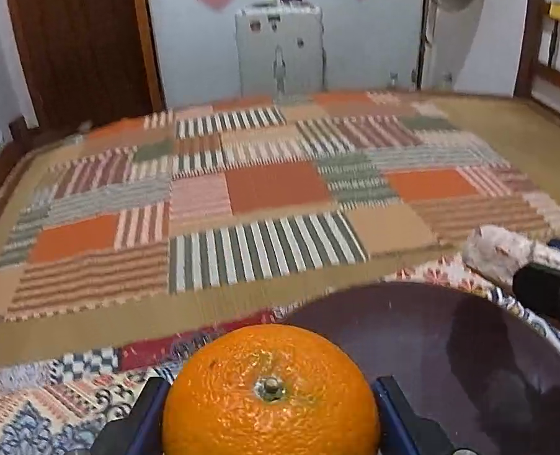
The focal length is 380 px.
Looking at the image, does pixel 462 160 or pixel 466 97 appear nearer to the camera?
pixel 462 160

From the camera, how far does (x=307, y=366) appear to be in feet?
0.304

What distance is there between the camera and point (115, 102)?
231.4 cm

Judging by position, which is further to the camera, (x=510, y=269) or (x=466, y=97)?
(x=466, y=97)

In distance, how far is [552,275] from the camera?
10.7cm

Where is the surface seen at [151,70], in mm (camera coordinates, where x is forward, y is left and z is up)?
(1717, 627, 800)

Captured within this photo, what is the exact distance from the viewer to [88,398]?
183 mm

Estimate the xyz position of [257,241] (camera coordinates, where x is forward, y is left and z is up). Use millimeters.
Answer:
(585, 34, -21)

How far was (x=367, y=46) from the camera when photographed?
190.0 centimetres

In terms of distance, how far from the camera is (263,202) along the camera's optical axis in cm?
67.3

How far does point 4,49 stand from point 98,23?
2.246 ft

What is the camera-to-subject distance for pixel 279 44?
1.479m

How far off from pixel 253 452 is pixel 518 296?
109 millimetres

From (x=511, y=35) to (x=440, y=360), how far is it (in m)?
1.765

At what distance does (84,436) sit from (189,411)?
133 mm

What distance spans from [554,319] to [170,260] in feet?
1.730

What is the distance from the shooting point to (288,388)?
3.38 inches

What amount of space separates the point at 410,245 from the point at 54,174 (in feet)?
2.779

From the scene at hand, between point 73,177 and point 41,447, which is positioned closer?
point 41,447

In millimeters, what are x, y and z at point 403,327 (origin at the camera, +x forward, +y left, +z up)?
(192, -67, -52)

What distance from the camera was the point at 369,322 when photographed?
19.5 centimetres

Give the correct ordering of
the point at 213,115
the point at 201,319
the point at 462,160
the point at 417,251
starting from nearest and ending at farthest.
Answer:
the point at 201,319 → the point at 417,251 → the point at 462,160 → the point at 213,115

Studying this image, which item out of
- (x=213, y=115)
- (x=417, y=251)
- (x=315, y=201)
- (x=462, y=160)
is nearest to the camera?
(x=417, y=251)
